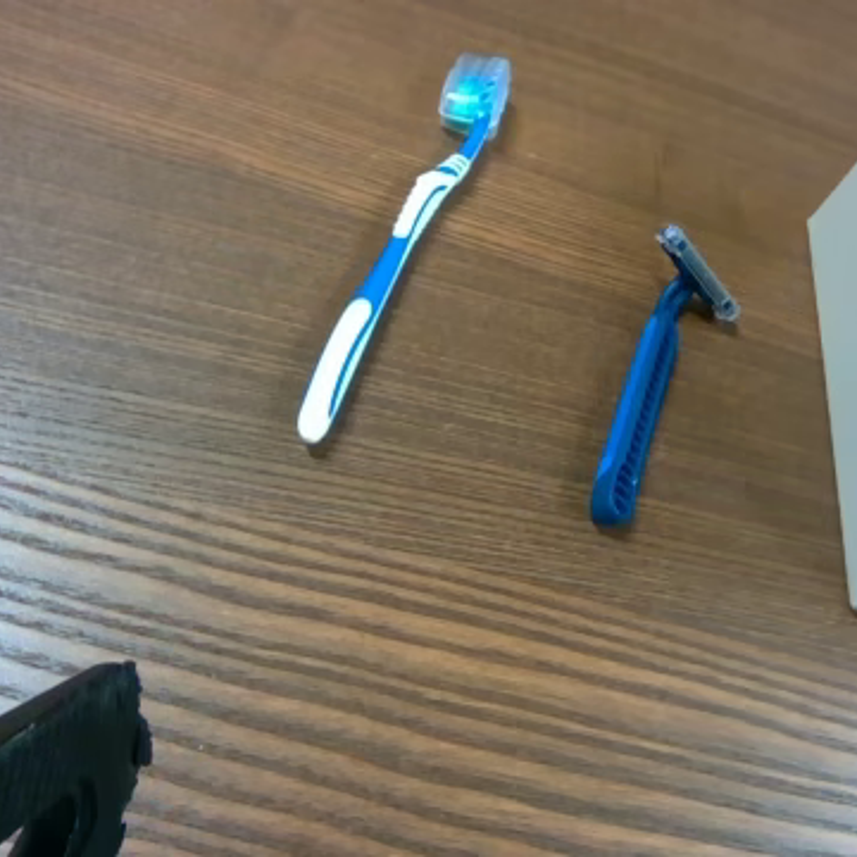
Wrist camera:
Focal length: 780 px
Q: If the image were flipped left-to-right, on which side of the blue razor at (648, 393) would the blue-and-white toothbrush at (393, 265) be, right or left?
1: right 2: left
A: 1
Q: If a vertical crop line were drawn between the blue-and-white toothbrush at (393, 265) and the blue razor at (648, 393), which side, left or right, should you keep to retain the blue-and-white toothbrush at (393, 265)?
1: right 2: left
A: 2
